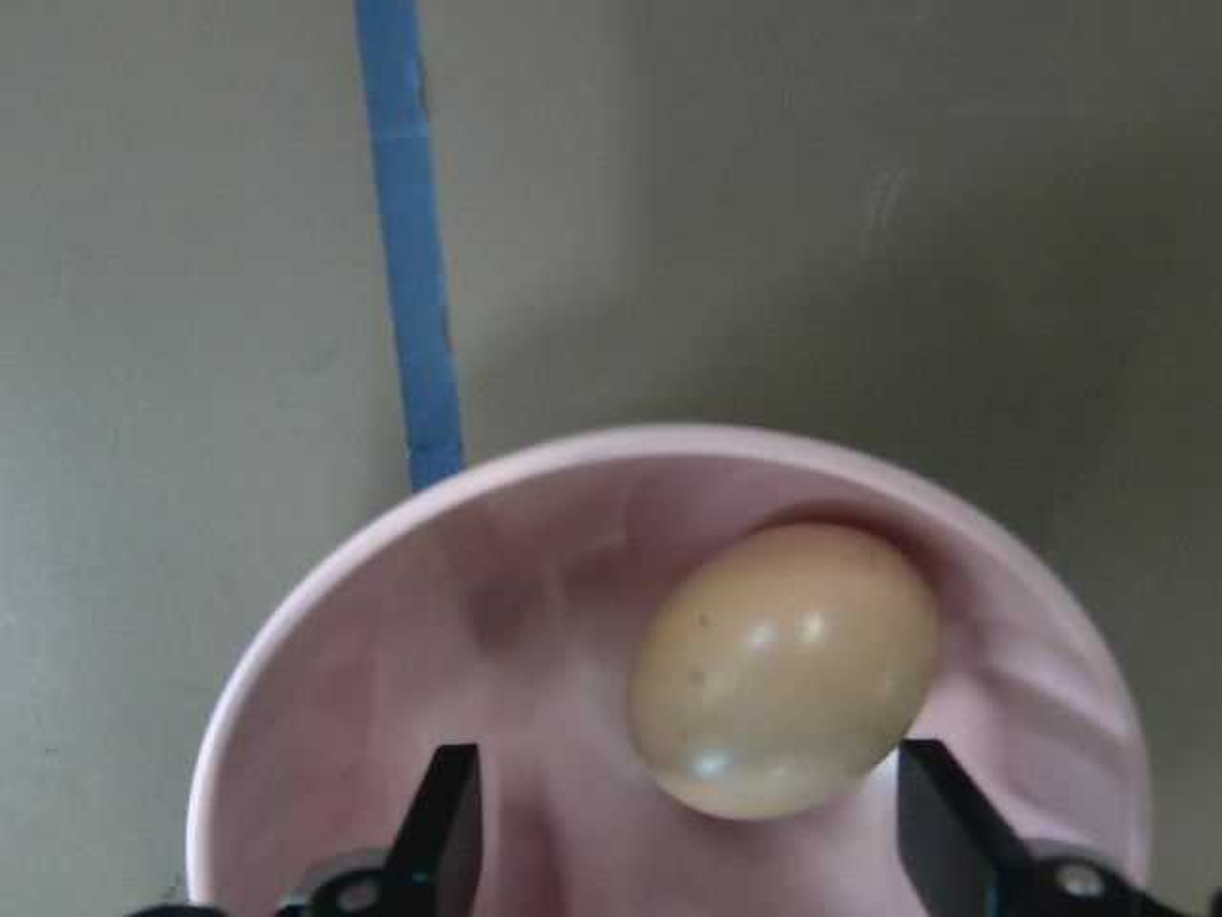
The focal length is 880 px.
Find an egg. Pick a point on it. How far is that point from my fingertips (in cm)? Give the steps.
Where the fingertips would meet: at (684, 778), depth ≈ 16.0 cm
Egg: at (783, 673), depth ≈ 13.8 cm
Forward = object depth - fingertip depth = 13.8 - 16.0 = -2.2 cm
Right of the fingertips ≈ 1.4 cm
Down from the fingertips ≈ -2.5 cm
Straight-line distance = sqrt(forward^2 + right^2 + down^2) = sqrt((-2.2)^2 + 1.4^2 + (-2.5)^2) = 3.6 cm
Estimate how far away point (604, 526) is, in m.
0.15
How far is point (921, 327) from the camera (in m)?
0.16
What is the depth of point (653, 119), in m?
0.15
